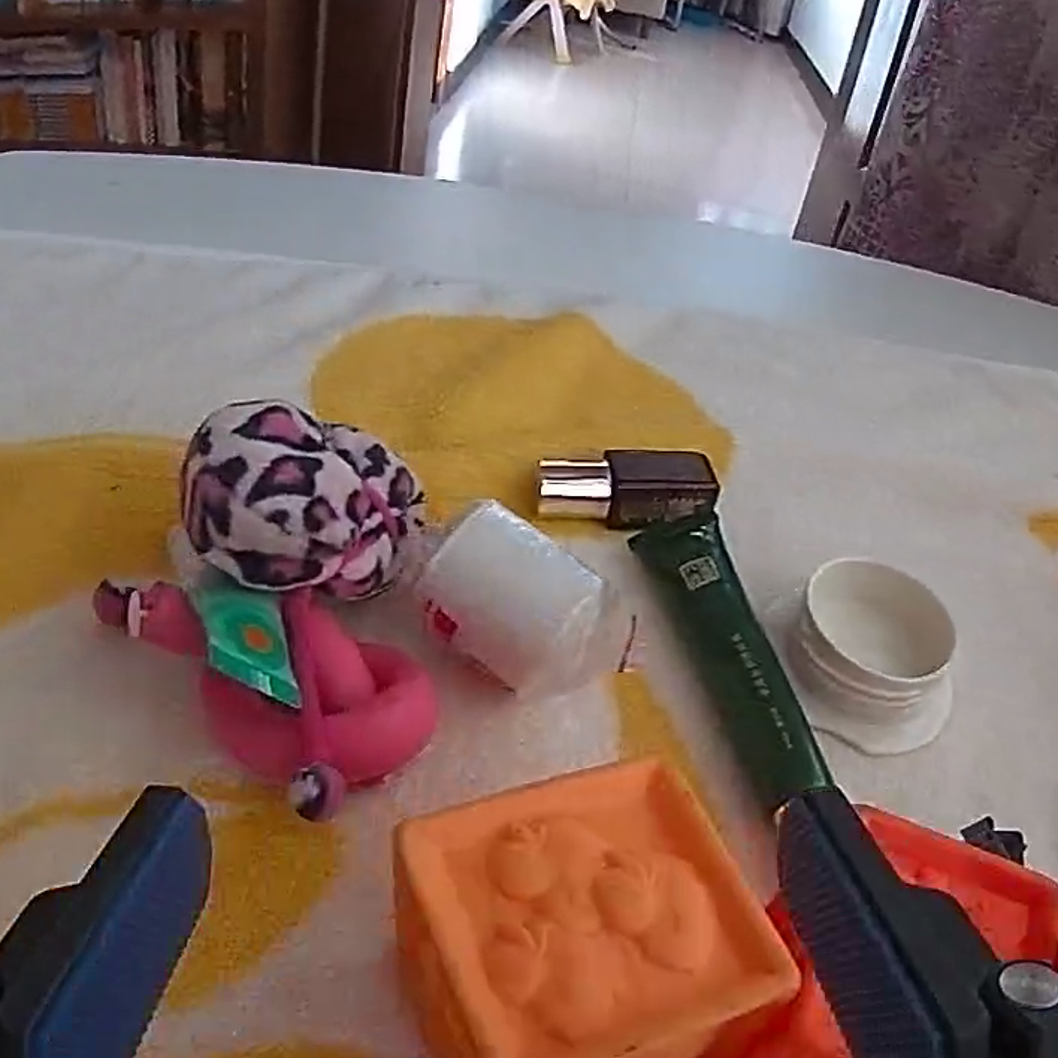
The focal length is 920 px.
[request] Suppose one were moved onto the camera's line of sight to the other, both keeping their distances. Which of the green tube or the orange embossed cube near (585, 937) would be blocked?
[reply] the green tube
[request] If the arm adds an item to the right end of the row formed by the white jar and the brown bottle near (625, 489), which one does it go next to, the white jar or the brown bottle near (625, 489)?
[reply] the white jar
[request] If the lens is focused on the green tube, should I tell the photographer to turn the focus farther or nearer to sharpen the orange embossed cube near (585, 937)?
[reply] nearer
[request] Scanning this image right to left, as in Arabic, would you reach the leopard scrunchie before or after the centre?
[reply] after
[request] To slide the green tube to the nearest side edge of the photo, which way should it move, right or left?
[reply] right
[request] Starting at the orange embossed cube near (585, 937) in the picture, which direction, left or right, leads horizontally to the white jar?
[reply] right
